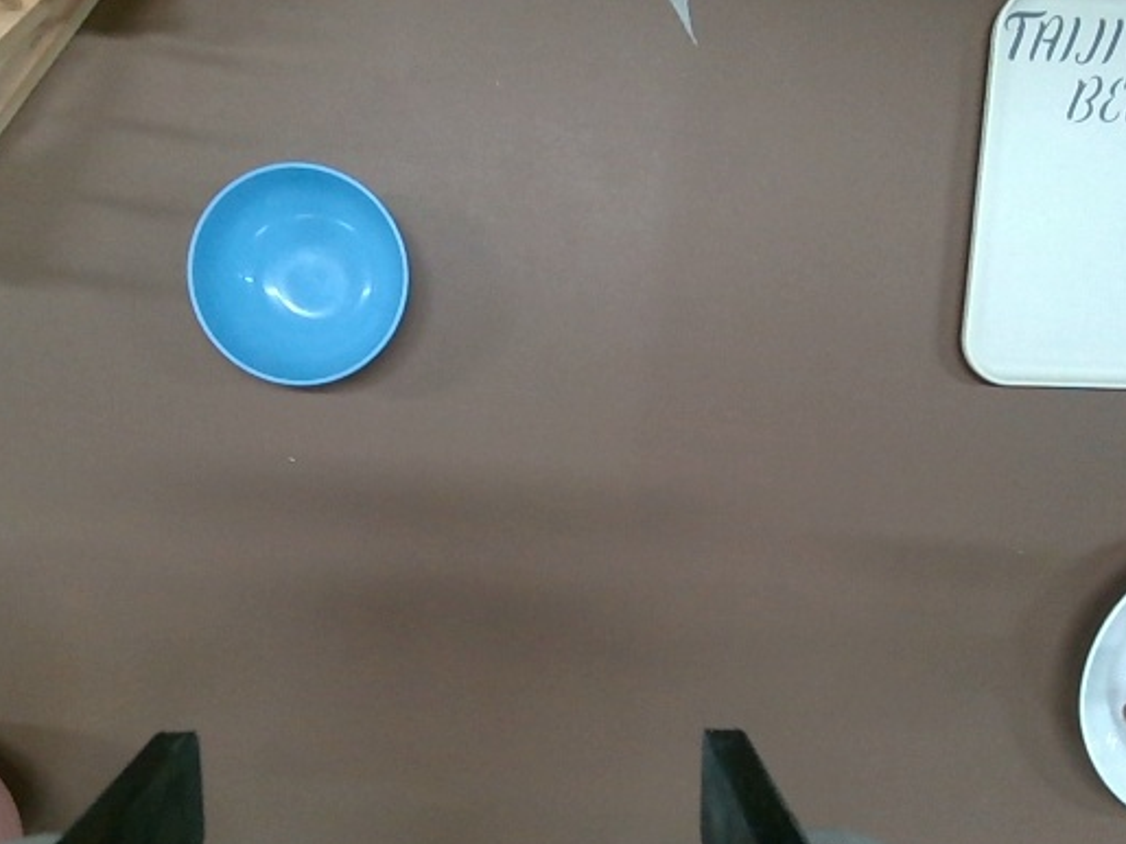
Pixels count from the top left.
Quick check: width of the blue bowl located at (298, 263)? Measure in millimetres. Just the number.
134

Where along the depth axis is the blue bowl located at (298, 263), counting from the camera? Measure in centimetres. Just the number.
55.0

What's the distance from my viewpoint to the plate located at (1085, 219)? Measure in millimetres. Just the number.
571

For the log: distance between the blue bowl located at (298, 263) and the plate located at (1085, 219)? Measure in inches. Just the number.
20.9

